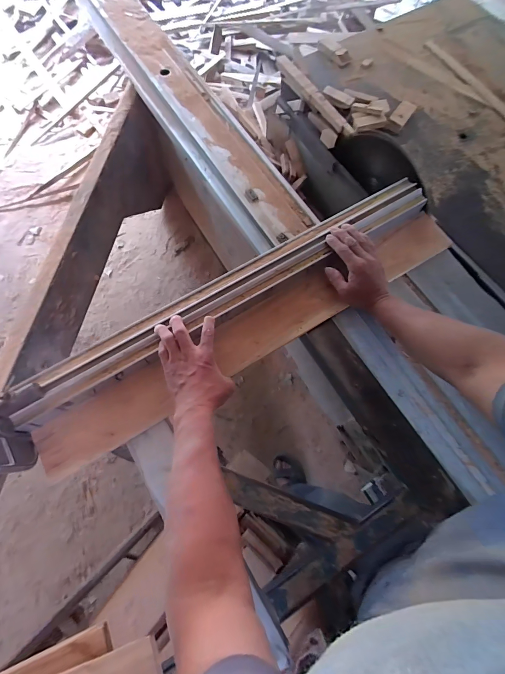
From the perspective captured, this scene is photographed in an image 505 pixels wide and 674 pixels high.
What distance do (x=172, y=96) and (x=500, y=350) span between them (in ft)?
3.356

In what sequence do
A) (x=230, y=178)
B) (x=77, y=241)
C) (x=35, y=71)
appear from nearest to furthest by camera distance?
(x=230, y=178)
(x=77, y=241)
(x=35, y=71)

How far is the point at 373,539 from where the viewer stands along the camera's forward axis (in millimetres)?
551

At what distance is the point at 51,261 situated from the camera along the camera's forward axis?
39.30 inches

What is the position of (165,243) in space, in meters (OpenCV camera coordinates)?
(-0.435, -0.468, 1.671)

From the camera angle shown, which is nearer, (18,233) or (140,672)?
(140,672)

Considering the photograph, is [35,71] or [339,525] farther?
[35,71]

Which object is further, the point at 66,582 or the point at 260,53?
the point at 260,53

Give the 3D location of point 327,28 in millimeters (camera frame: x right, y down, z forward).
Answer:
(377, -1543, 1670)

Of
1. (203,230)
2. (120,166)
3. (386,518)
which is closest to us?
(386,518)

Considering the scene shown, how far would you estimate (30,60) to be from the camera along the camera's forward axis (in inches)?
78.88

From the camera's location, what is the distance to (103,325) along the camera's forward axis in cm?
155.1

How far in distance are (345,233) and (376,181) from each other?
27.6 cm

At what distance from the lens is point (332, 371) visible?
0.611m

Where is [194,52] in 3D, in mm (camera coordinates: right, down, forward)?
(-311, -1529, 1793)

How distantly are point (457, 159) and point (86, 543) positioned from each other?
1677mm

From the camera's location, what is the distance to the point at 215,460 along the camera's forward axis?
0.437 metres

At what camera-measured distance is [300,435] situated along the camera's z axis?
131.7 cm

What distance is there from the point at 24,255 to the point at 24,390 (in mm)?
1429

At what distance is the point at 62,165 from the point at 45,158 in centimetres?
12.2

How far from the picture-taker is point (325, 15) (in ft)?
5.551

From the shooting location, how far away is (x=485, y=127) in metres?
0.779

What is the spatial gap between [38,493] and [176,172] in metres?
1.447
